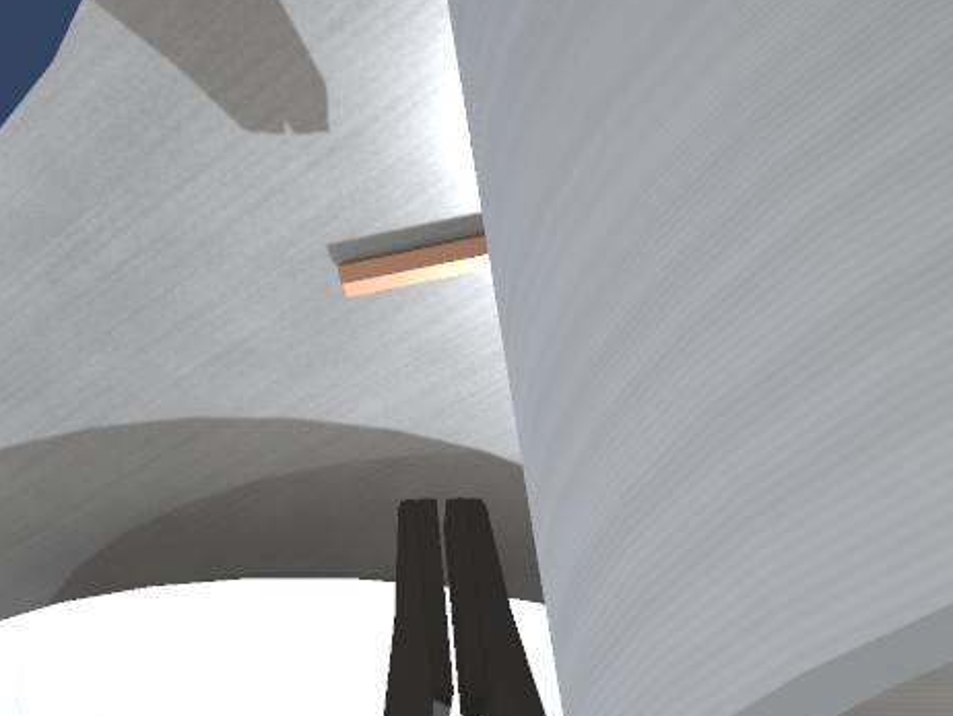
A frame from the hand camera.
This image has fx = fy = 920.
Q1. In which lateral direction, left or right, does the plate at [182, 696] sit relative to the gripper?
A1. left

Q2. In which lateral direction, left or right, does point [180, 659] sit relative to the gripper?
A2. left

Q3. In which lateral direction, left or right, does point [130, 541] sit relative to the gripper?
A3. left

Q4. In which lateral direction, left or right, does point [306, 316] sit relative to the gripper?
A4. left

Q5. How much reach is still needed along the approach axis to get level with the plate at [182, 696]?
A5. 3.8 cm

